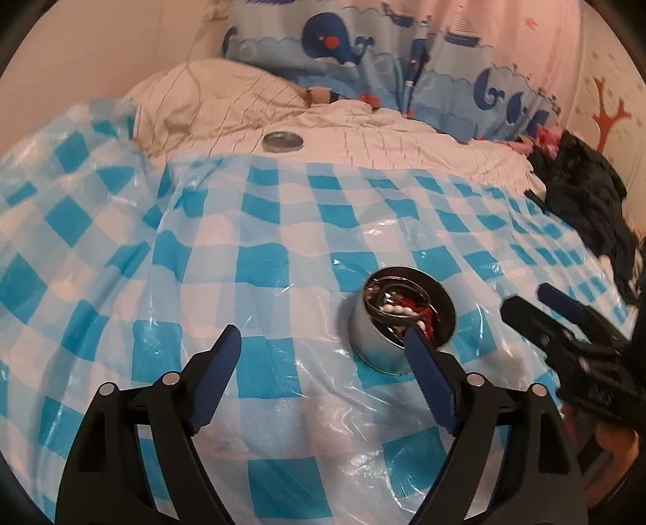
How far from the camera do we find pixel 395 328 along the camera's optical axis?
199mm

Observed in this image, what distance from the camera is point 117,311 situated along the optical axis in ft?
0.62

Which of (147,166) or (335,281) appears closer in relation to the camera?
(335,281)

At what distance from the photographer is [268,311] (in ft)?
0.74

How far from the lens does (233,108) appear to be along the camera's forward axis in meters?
0.61

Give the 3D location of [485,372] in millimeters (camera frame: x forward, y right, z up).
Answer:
(201, 173, -115)

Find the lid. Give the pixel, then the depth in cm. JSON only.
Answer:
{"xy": [283, 140], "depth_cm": 56.6}

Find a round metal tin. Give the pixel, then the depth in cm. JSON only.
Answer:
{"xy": [378, 343], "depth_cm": 19.2}

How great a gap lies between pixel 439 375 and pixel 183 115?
730mm

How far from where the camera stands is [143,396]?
0.06 metres

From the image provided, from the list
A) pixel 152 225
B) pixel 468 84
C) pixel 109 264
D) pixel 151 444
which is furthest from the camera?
pixel 468 84

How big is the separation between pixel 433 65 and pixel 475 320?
3.201ft

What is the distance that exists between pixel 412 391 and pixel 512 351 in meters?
0.14

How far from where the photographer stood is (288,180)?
416 mm

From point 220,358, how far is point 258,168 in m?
0.40

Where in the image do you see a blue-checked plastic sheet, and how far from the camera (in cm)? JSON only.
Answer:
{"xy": [250, 226], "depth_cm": 29.3}

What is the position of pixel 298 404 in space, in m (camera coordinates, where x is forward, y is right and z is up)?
(0.178, -0.018, -0.114)

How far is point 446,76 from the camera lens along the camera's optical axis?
0.68 m

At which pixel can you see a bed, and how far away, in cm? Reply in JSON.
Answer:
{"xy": [404, 154], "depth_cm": 62.3}

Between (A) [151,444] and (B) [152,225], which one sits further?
(B) [152,225]

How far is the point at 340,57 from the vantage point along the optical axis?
27.63 inches
